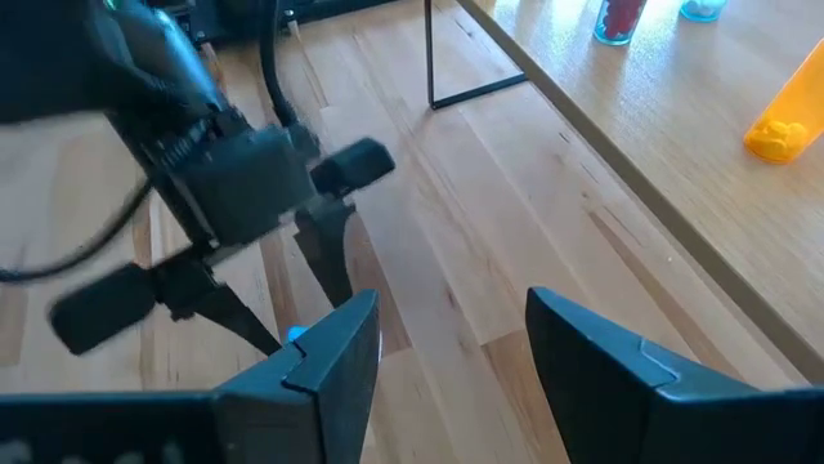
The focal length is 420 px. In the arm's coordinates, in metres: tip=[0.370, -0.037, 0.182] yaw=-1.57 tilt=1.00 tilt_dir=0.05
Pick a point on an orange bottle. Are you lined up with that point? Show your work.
Orange bottle: at (788, 128)
Where the gripper would land, going straight down: (455, 441)
Gap right in the image ≈ 0.147 m
Gap up in the image ≈ 0.094 m
Image right, in the arm's axes = (cos(yaw), sin(yaw)) = (cos(-1.57), sin(-1.57)) = (0.001, -1.000)
Image up, in the arm's axes = (-sin(yaw), cos(yaw)) = (1.000, 0.001)
Move = gap right · image right + gap up · image up = 0.147 · (0.001, -1.000) + 0.094 · (1.000, 0.001) = (0.094, -0.147) m
Target = tip + move = (0.370, -0.037) + (0.094, -0.147) = (0.464, -0.184) m
Distance to move = √(0.094² + (-0.147)²) = 0.174 m
Lined up (within 0.02 m)? 0.174 ≥ 0.02, so no
